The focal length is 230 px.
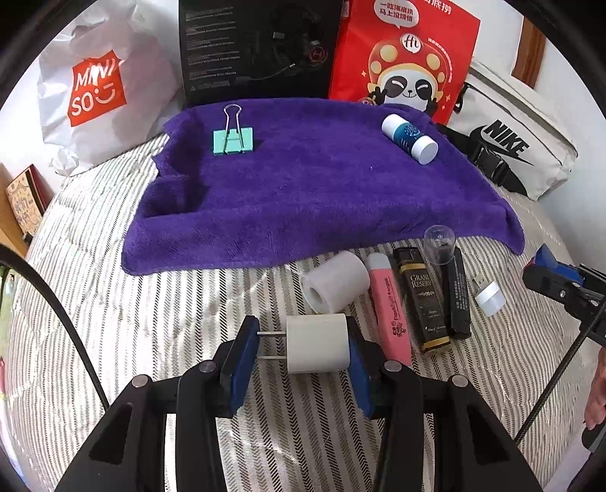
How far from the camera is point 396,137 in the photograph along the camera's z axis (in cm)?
24.5

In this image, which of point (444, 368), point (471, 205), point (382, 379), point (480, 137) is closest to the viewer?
point (382, 379)

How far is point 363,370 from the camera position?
74 mm

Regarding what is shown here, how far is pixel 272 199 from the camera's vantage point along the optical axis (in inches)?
7.12

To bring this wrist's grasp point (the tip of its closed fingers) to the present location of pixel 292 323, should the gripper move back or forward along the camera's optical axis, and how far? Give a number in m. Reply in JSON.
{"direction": "back", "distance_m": 0.029}

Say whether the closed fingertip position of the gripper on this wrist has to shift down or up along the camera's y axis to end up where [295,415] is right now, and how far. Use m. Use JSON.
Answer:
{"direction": "down", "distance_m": 0.047}

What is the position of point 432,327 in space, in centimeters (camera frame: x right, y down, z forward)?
(8.5, 4.2, 12.7)

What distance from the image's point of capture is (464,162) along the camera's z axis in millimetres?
214

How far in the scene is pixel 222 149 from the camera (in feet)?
0.683

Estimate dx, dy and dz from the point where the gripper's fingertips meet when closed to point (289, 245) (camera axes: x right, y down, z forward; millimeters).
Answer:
(-6, -45, 13)

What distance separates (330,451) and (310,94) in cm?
39.1

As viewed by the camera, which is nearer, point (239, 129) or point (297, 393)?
point (297, 393)

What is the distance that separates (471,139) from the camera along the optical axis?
0.284 metres

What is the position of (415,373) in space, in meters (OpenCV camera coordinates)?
(0.041, 0.039, 0.068)

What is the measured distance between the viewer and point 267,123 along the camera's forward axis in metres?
0.248

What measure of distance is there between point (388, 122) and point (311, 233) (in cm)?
22.5

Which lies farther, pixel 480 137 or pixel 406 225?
pixel 480 137

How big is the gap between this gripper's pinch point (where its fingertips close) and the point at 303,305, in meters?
0.013

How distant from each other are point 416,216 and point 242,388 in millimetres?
152

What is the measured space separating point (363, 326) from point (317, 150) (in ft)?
0.612

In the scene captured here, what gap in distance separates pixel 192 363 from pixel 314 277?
8.5 centimetres

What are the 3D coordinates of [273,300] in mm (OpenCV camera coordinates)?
(-16, 23, 141)

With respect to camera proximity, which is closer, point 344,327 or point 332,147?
point 344,327

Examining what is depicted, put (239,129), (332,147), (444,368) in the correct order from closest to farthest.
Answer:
(444,368)
(239,129)
(332,147)

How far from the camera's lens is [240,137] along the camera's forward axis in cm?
20.6

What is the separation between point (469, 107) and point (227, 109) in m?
0.407

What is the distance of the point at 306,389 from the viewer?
113mm
